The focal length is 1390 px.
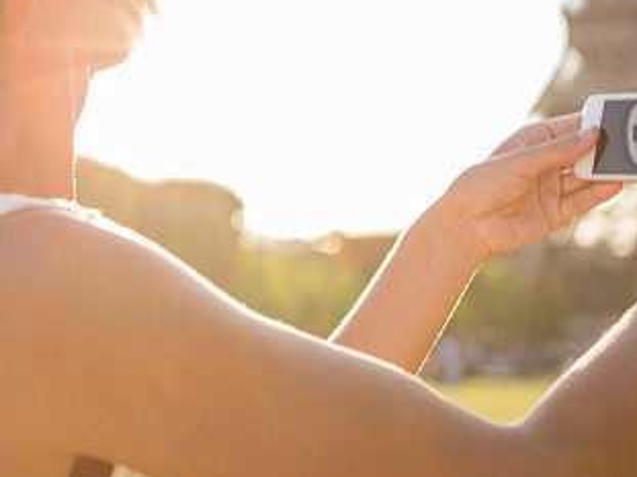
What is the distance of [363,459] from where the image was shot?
1.13 meters

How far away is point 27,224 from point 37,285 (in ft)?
0.23

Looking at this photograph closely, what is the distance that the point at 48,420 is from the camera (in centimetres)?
113

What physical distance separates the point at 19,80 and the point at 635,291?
4620cm

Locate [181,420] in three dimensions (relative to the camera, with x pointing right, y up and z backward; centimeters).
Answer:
(-11, -14, -111)

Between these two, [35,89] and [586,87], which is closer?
[35,89]

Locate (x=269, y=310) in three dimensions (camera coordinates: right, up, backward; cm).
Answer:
(-208, -298, -5867)

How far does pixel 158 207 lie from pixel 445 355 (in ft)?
39.6

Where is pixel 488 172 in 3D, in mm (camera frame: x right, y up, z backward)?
(210, 82, -1732)

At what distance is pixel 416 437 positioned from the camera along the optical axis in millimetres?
1149

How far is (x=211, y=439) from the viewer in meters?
1.12

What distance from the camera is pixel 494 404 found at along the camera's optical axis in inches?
1210

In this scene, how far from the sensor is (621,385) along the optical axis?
1.20m

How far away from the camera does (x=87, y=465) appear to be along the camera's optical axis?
1.24 m

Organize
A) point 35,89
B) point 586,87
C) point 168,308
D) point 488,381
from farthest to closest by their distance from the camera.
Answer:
point 488,381
point 586,87
point 35,89
point 168,308

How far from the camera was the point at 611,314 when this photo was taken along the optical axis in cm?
4716

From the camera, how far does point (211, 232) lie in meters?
38.9

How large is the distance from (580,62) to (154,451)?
118 feet

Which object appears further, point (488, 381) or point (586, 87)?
point (488, 381)

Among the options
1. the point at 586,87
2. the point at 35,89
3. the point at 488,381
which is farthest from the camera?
the point at 488,381

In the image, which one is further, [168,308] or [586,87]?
[586,87]

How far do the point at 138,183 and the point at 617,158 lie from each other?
36.1 meters

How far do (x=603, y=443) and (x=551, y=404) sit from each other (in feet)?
0.17
